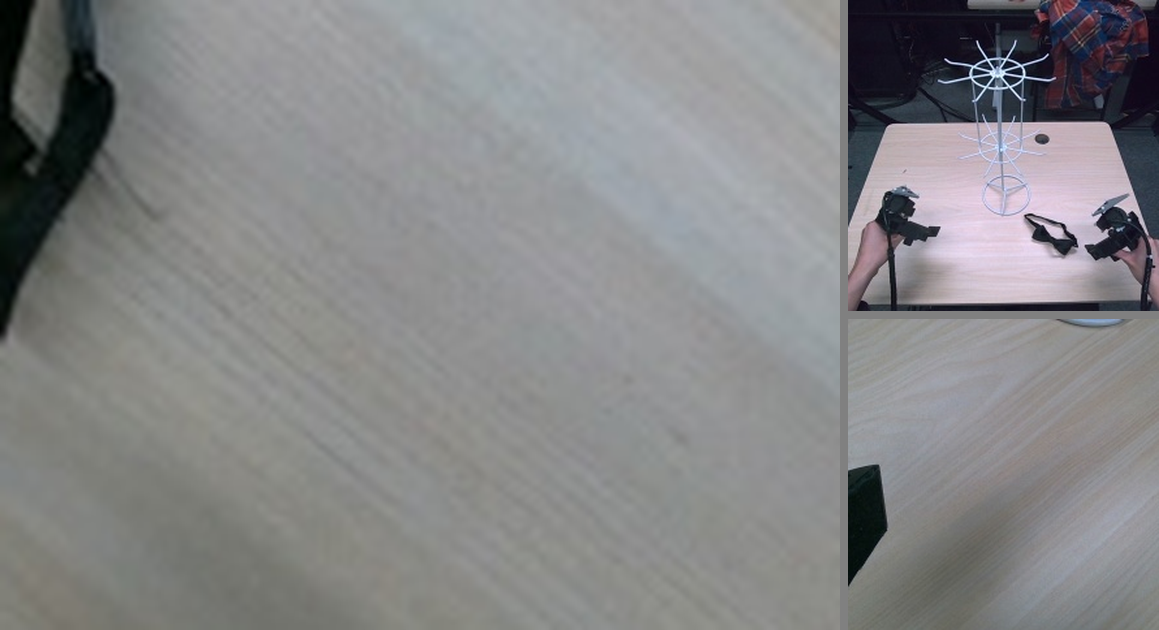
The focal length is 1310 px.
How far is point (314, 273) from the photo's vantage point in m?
0.170

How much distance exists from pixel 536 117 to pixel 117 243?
0.058m

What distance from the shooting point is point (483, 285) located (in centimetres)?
17.5

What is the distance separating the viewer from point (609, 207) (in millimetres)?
181

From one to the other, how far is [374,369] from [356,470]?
0.013 metres

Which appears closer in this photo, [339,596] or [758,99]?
[339,596]

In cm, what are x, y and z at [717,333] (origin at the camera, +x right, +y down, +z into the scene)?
(3.9, 0.3, 18.2)

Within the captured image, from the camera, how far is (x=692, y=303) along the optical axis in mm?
182

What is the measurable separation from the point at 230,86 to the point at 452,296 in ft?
0.131

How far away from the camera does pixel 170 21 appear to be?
171mm

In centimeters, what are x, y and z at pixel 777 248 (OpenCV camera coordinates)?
(4.7, -0.8, 18.5)

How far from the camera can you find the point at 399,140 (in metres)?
0.176

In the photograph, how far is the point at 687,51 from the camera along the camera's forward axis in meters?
0.186

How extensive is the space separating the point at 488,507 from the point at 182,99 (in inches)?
2.61

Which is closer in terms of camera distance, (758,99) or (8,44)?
(8,44)

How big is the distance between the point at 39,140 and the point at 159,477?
0.045 m

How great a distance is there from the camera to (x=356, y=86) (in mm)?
175

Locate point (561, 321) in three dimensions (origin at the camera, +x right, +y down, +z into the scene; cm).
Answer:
(1.8, 0.1, 17.7)

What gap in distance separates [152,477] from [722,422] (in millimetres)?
76

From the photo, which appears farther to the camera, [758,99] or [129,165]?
[758,99]

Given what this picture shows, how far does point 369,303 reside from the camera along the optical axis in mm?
171
